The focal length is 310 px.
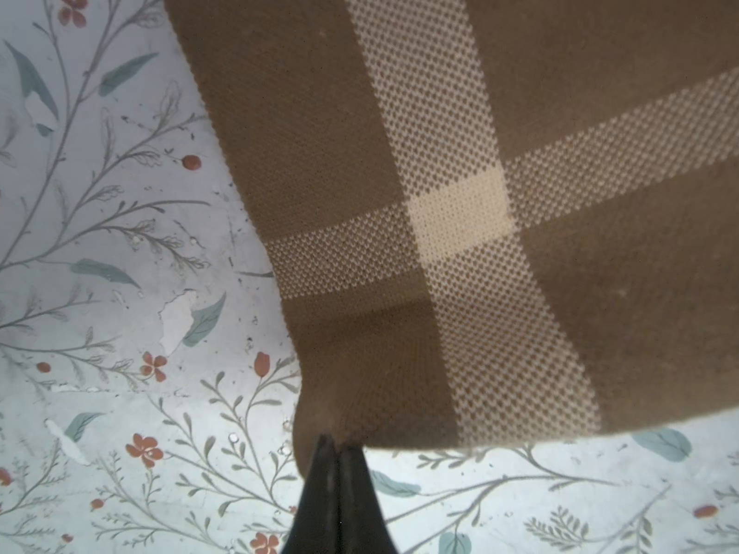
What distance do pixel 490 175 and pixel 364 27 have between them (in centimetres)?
5.9

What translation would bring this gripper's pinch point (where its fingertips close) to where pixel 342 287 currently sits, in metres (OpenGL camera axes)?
(-0.004, 0.046, -0.025)

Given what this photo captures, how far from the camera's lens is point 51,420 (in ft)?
0.504

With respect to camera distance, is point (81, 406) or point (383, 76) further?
point (81, 406)

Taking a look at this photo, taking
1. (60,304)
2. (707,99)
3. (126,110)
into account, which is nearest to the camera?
(707,99)

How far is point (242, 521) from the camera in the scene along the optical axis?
157 mm

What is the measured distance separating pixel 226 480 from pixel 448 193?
16.4cm

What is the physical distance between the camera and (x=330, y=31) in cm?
10.0

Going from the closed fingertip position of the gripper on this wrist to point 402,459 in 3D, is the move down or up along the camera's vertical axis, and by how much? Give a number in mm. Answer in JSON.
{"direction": "down", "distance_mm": 27}

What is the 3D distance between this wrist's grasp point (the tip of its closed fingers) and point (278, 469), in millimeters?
74

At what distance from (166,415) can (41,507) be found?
0.116 meters

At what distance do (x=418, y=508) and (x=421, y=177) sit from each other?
0.138 m

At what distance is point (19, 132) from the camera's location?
121mm

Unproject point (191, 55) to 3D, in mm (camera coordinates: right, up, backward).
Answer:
(-64, 75, -107)

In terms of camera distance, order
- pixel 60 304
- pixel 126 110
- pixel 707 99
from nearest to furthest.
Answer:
pixel 707 99, pixel 126 110, pixel 60 304

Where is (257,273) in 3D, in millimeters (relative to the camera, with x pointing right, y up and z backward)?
(-48, 1, -127)

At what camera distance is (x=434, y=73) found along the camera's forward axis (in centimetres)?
9.8

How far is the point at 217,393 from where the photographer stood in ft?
0.464

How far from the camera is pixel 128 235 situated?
0.128 meters

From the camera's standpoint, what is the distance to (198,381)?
14.1 centimetres

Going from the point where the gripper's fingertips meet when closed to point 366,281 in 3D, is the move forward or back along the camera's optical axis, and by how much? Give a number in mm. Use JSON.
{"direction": "forward", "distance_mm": 23}

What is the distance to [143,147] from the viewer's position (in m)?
0.119

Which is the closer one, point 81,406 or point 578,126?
point 578,126

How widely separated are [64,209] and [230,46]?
4.00 inches

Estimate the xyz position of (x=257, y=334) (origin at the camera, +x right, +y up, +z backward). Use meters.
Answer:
(-0.050, -0.024, -0.133)

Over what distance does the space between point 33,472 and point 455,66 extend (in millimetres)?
283
